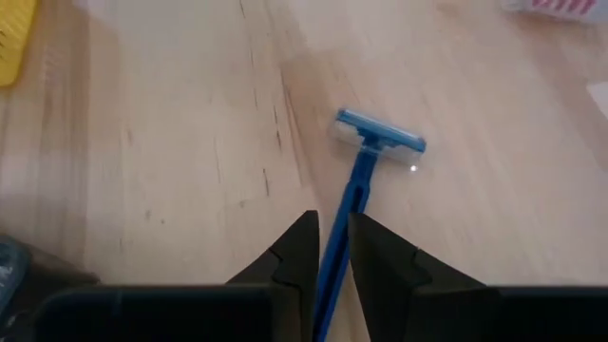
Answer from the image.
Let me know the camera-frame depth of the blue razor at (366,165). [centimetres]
14 centimetres
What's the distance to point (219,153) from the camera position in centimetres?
15 centimetres
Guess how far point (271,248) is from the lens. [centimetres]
8 centimetres
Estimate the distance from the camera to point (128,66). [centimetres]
18 centimetres
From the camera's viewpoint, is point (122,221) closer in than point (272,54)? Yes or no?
yes
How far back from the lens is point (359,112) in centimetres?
15 centimetres
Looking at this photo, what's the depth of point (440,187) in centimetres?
14 centimetres
